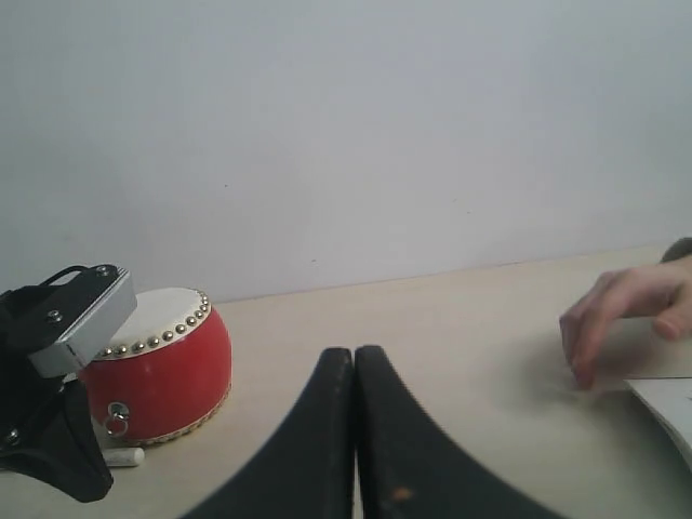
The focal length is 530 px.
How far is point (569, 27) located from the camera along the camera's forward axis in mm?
573

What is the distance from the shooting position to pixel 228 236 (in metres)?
0.69

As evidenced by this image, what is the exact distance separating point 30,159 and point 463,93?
521 millimetres

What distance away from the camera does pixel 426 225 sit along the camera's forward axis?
2.209 ft

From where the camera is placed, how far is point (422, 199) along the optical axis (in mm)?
659

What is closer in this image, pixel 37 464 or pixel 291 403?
pixel 37 464

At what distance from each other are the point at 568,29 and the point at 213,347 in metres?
0.49

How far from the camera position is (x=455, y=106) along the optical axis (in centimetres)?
61.0

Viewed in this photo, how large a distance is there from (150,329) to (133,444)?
4.45 inches

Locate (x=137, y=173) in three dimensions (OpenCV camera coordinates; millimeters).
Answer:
(-252, -81, 657)

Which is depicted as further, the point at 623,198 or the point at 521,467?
the point at 623,198

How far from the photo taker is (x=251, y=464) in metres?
0.07

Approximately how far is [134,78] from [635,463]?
60.3cm

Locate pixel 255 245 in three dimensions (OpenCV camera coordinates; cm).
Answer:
(-11.5, 0.8, 69.3)

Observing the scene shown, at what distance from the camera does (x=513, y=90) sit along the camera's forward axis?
60.1cm

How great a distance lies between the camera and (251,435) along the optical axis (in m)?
0.47

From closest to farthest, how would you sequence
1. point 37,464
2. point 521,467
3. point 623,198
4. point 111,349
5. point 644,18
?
point 37,464
point 521,467
point 111,349
point 644,18
point 623,198

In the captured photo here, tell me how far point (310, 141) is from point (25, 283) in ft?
1.44

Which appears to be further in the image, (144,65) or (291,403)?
(144,65)

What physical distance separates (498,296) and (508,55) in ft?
0.89

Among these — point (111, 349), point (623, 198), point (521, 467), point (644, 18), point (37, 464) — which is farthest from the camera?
point (623, 198)

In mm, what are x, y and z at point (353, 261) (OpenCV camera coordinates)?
(12, 28, 698)

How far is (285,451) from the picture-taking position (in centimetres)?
7.7
